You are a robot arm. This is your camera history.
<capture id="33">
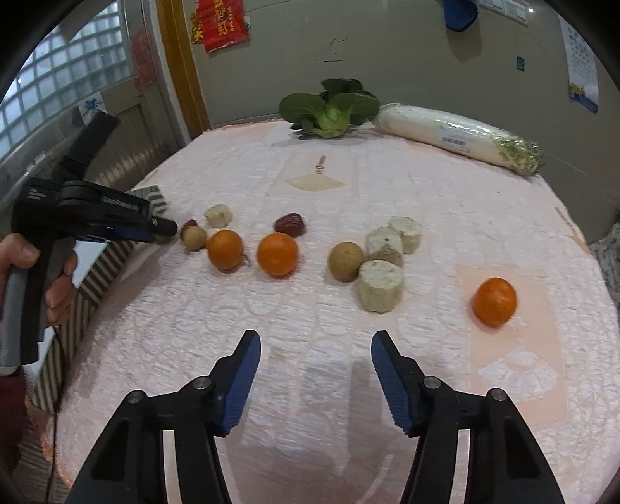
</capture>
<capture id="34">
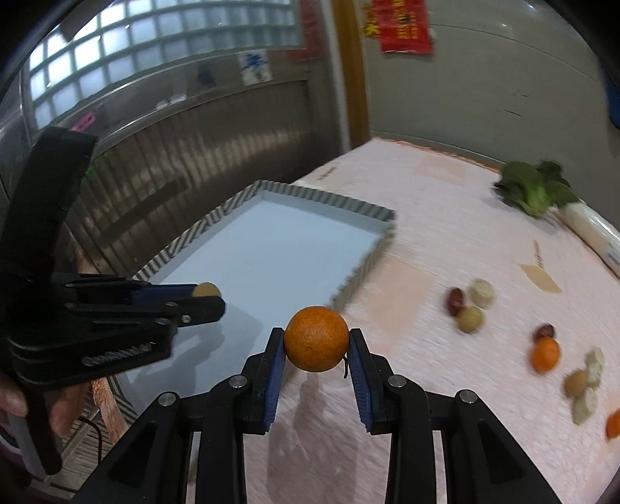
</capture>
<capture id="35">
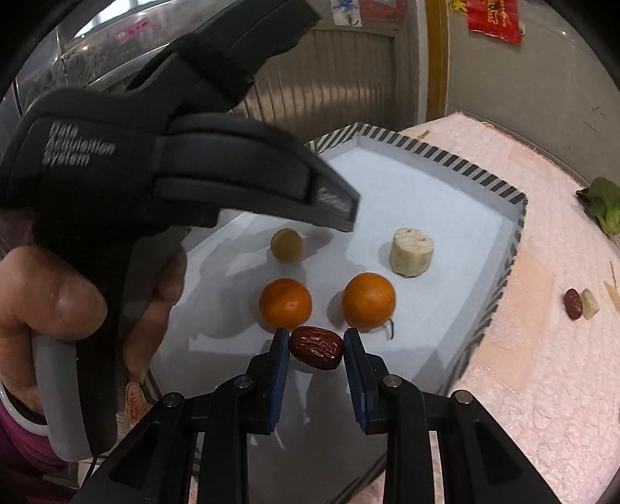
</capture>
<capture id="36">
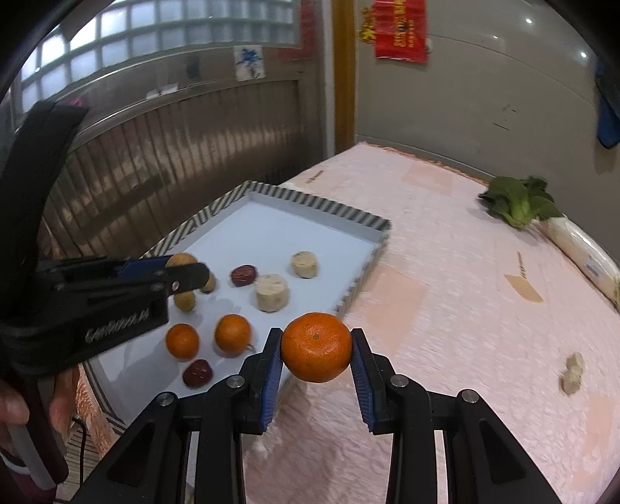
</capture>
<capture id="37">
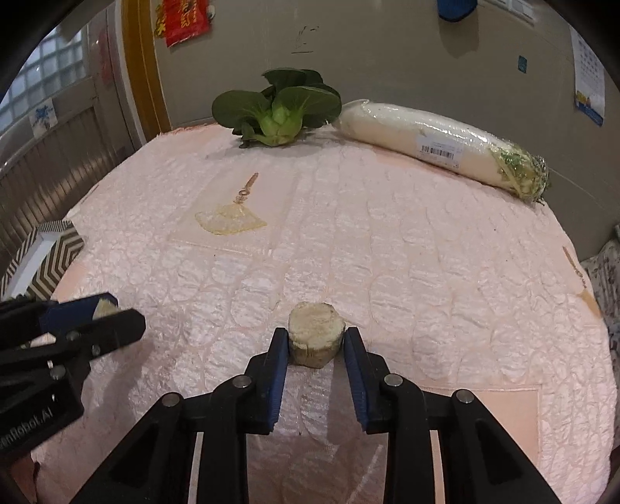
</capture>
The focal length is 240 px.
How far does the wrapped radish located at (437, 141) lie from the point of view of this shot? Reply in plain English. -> 22.3cm.
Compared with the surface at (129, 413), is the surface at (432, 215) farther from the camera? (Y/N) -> Y
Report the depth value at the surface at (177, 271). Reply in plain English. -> I'd say 16.3cm.
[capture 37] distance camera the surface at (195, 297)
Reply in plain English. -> Close to 14.7cm.
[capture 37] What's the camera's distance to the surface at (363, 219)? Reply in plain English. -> Its depth is about 19.1cm.
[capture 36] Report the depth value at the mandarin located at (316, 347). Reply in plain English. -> 10.2cm or so.
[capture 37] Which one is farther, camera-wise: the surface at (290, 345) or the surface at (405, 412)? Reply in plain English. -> The surface at (290, 345), by depth.
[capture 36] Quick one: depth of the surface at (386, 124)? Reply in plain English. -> Approximately 62.9cm.
